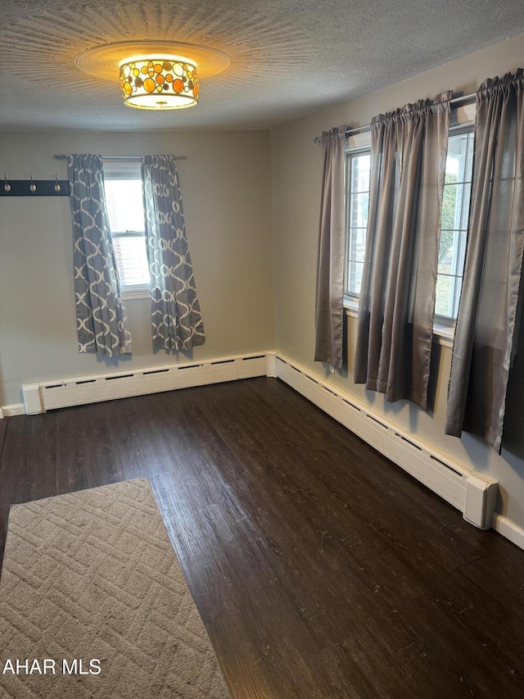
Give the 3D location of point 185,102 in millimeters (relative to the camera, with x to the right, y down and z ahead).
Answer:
(-386, -1248, 2461)

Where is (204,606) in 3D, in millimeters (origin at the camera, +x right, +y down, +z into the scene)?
(-256, 1139, 2160)

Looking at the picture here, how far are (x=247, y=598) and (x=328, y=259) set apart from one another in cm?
245

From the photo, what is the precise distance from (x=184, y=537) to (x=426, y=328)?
1779 mm

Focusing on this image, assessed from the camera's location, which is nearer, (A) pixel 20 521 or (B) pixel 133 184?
(A) pixel 20 521

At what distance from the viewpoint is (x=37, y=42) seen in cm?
189

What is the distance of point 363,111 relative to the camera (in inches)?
127

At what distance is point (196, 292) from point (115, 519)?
2.43m

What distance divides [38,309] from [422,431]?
329 cm

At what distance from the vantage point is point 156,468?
3350 millimetres

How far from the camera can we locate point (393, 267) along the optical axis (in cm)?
294

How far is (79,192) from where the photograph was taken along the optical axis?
13.3ft

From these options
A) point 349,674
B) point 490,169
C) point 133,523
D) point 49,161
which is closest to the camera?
point 349,674

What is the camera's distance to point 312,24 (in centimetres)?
183

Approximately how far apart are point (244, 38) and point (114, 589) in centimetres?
245

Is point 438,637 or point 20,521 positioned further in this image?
point 20,521

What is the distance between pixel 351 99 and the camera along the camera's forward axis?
332 cm

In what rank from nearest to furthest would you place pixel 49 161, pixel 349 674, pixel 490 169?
pixel 349 674, pixel 490 169, pixel 49 161

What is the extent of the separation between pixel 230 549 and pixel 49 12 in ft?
7.85

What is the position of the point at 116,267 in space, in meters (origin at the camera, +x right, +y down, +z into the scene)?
(-1.28, -0.72, 4.28)

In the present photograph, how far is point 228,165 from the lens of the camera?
179 inches

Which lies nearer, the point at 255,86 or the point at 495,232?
the point at 495,232

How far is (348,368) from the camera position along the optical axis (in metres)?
3.85
